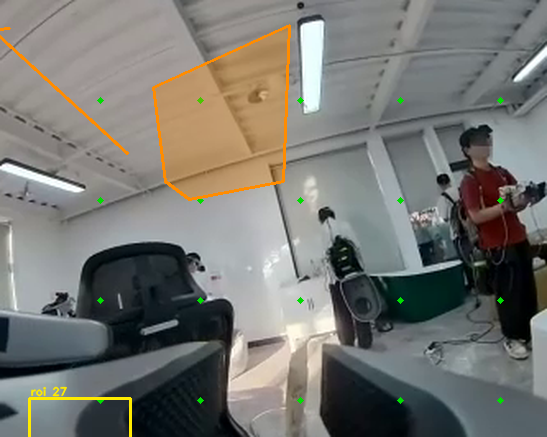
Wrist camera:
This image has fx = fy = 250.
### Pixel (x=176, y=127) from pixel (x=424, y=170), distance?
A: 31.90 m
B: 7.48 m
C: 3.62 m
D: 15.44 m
C: 3.62 m

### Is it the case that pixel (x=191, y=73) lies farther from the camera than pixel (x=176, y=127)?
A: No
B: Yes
A: No

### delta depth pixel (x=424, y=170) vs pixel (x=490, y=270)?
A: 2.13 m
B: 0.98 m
A: 2.13 m

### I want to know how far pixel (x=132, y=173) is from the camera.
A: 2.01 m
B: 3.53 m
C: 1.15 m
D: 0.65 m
B: 3.53 m

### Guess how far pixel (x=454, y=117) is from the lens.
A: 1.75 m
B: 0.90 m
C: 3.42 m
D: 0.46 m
C: 3.42 m

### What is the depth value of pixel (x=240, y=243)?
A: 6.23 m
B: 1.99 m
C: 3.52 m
C: 3.52 m

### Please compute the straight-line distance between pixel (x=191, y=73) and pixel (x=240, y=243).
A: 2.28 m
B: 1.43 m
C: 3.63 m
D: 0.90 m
A: 2.28 m

